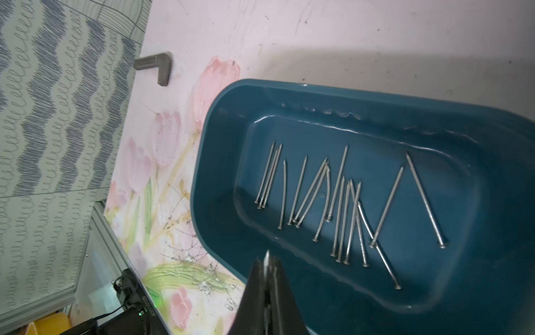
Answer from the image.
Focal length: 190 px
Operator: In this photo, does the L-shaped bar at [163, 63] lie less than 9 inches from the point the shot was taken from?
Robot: No.
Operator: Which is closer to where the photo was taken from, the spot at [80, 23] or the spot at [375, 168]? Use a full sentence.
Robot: The nearer to the camera, of the spot at [80, 23] and the spot at [375, 168], is the spot at [375, 168].
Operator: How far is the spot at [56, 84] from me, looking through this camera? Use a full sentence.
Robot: In this image, the depth of the spot at [56, 84] is roughly 13.7 inches.
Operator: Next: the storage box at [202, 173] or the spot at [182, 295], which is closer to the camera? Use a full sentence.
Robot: Checking the storage box at [202, 173] against the spot at [182, 295], the one with less depth is the storage box at [202, 173].
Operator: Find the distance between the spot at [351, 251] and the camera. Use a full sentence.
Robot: In camera coordinates, the spot at [351, 251] has a depth of 7.1 inches.
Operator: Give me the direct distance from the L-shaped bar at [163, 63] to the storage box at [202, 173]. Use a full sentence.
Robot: The vector from the L-shaped bar at [163, 63] to the storage box at [202, 173] has a length of 9.2 inches.
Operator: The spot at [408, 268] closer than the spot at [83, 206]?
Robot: Yes.
